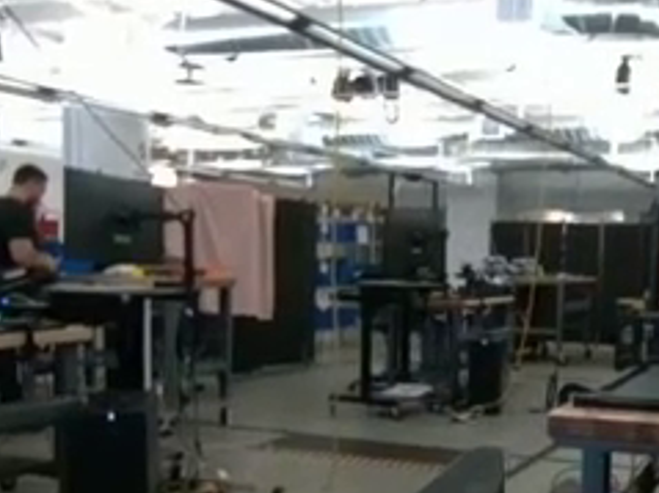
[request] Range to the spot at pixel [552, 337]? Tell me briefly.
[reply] In this image, the depth of the spot at pixel [552, 337] is roughly 5.76m.
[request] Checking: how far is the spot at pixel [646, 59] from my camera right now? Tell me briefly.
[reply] The spot at pixel [646, 59] sits 5.51m from the camera.
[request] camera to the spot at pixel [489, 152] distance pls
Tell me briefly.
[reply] In this image, the depth of the spot at pixel [489, 152] is roughly 5.92m.
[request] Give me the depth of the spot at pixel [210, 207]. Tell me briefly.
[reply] The spot at pixel [210, 207] has a depth from the camera of 5.68m.
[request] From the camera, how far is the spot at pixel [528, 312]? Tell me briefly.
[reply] The spot at pixel [528, 312] has a depth from the camera of 5.88m.
